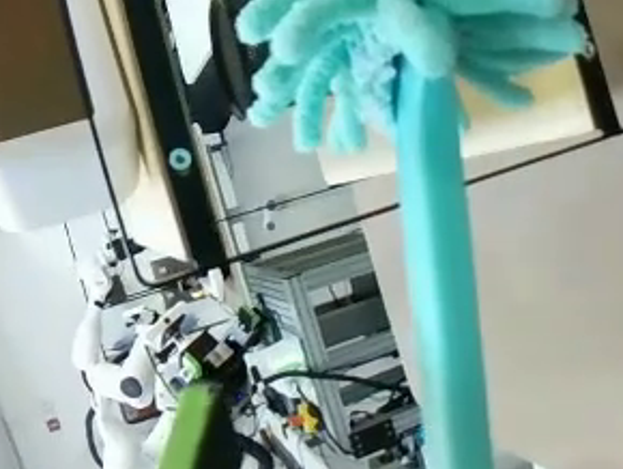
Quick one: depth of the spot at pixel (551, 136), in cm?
34.8
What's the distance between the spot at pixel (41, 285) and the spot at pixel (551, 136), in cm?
595.3
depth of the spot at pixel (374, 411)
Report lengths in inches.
99.8
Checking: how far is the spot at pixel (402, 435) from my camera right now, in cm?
252.1
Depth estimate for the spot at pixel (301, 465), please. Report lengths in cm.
276.1
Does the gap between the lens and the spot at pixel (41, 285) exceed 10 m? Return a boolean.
false
